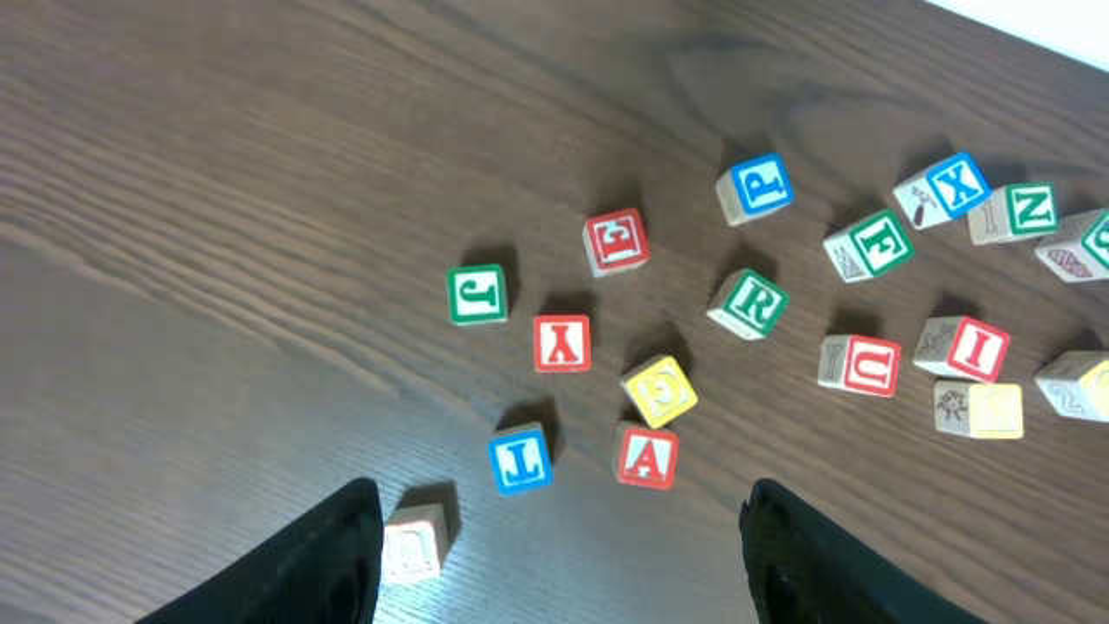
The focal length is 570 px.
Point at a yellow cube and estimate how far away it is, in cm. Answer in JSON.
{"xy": [655, 383], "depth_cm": 30.7}
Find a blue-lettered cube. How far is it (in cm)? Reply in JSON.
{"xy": [517, 444], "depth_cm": 30.2}
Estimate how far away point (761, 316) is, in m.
0.311
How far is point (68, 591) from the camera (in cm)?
32.0
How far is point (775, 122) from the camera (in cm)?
34.8
